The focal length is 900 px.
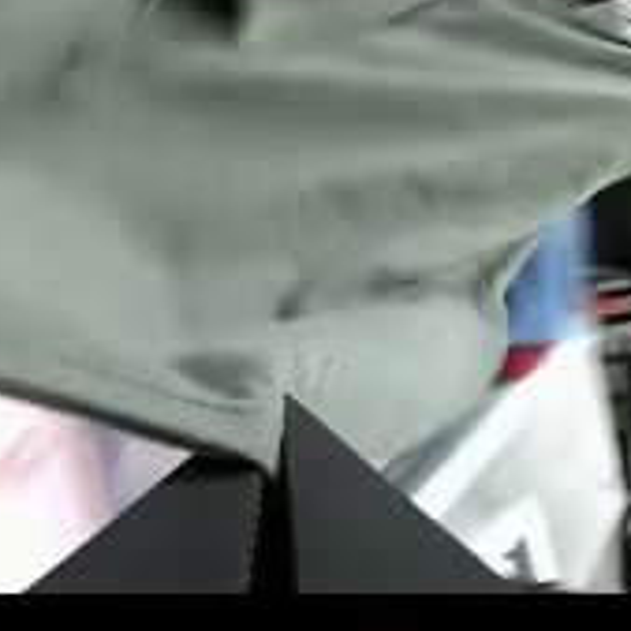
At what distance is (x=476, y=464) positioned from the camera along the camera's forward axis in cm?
86.2

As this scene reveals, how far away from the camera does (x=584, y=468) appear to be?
1.12 metres

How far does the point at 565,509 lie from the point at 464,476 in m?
0.27

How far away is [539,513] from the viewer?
97.7 cm

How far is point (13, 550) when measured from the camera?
0.42 meters

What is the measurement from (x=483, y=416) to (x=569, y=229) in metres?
0.22

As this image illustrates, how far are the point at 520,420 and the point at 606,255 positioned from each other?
89.5cm

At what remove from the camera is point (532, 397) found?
0.99m

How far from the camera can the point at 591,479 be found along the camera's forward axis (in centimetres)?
114.1

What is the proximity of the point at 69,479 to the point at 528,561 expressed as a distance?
619 mm

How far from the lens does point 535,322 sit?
90.1 centimetres

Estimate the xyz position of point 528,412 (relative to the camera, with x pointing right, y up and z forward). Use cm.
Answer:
(22.9, -10.5, 98.1)

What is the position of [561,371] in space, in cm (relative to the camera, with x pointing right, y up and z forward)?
(29.2, -6.6, 108.1)

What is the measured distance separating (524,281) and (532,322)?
4.2cm

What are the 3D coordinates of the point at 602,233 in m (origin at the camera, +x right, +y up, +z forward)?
(0.541, 0.155, 1.715)

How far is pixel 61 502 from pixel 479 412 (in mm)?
528

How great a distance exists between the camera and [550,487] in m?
1.02

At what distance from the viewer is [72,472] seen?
451mm
